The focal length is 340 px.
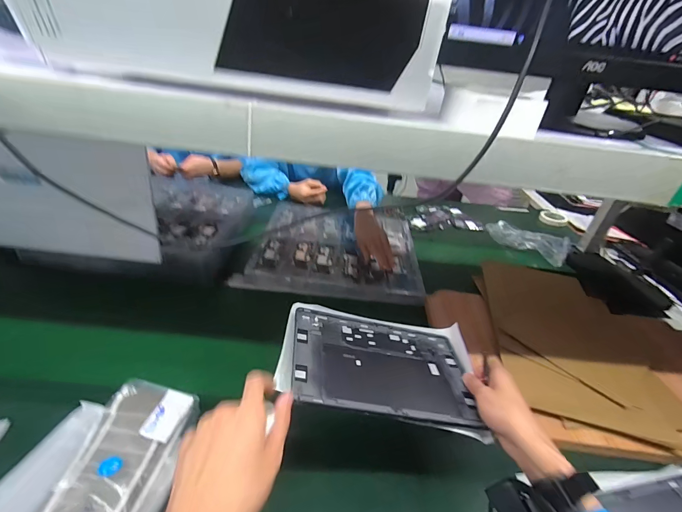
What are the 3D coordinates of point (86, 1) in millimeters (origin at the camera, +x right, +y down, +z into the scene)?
(-258, -258, 343)

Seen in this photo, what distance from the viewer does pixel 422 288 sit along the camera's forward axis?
2.800ft

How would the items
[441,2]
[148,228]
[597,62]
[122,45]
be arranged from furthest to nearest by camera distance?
[148,228] → [597,62] → [122,45] → [441,2]

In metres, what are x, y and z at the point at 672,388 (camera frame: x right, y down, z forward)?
(0.642, 0.256, 0.656)

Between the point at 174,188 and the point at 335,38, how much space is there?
0.958 m

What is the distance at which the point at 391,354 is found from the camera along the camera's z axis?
491mm

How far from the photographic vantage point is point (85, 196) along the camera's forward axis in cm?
63.3

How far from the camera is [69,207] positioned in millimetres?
648

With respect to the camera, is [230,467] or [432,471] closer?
[230,467]

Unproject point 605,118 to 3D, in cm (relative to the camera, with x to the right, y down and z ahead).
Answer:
(41.5, -21.6, 53.4)

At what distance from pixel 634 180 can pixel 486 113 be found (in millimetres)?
180

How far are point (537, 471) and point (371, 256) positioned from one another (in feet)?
2.067

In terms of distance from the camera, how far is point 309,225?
3.452ft

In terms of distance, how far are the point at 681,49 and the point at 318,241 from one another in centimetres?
78.0

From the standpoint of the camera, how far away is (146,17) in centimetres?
38.7

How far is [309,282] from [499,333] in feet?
1.425

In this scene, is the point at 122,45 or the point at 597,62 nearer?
the point at 122,45

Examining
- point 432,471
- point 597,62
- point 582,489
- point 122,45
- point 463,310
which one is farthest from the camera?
point 463,310

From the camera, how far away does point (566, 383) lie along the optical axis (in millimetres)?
623

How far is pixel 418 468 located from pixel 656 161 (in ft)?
1.578

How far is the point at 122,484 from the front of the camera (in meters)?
0.414

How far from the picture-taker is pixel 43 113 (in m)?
0.318

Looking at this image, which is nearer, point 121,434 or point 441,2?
point 441,2
